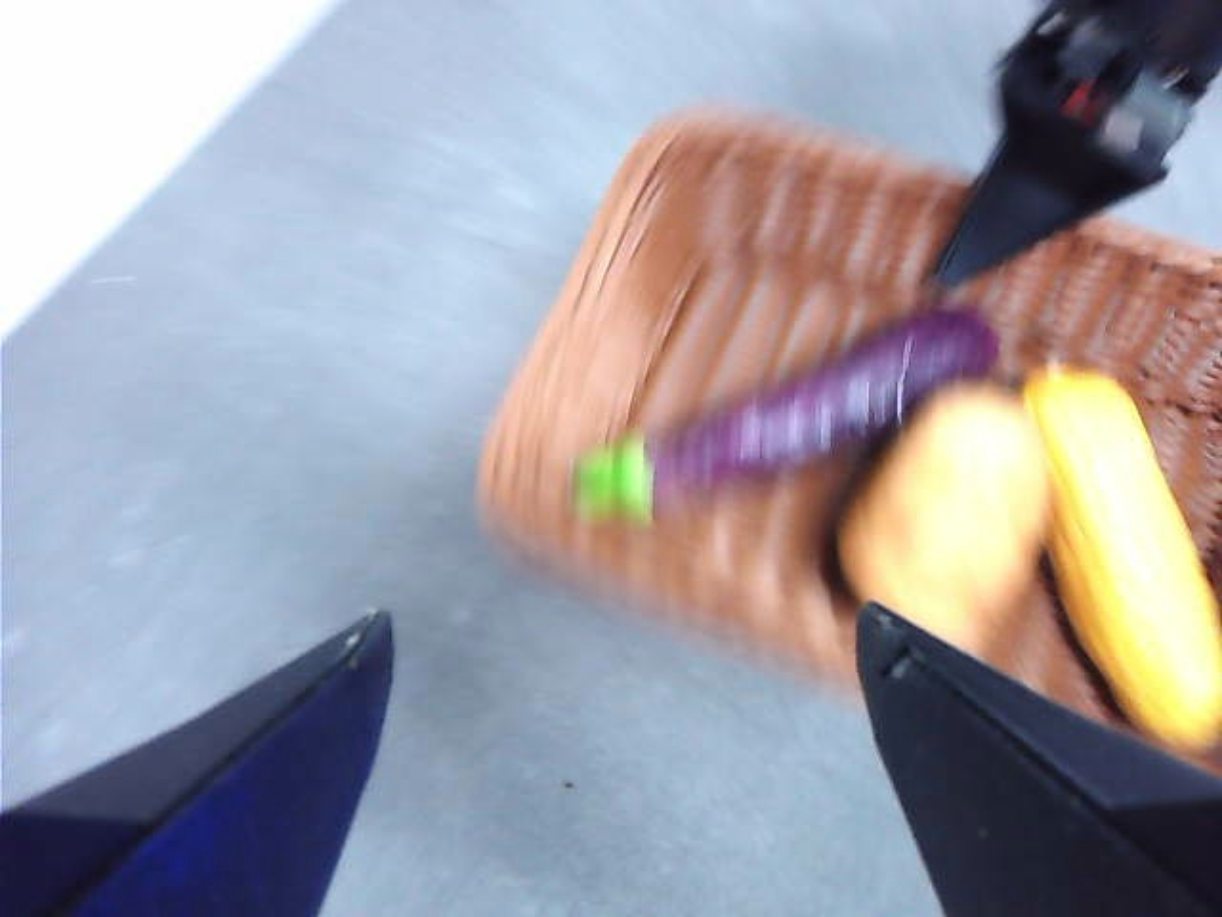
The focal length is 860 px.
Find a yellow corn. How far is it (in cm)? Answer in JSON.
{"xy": [1138, 600], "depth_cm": 30.0}
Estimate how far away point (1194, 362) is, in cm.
34.6
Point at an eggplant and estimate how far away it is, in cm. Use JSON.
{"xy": [860, 396], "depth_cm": 34.6}
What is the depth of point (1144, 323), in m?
0.35
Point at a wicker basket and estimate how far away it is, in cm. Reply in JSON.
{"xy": [749, 247], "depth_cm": 40.0}
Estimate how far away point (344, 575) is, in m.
0.49
